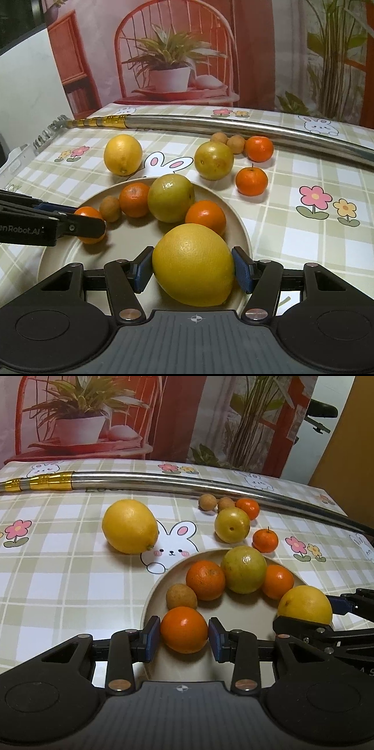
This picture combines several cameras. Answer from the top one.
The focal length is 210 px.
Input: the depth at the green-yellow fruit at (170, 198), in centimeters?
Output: 19.6 centimeters
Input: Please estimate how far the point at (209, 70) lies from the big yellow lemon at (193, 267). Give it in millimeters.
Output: 659 millimeters
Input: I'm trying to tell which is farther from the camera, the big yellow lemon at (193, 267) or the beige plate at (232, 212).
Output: the beige plate
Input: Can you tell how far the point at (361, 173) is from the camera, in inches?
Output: 9.4 inches
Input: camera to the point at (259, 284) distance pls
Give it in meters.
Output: 0.074 meters
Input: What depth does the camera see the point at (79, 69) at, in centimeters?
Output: 72.3 centimeters
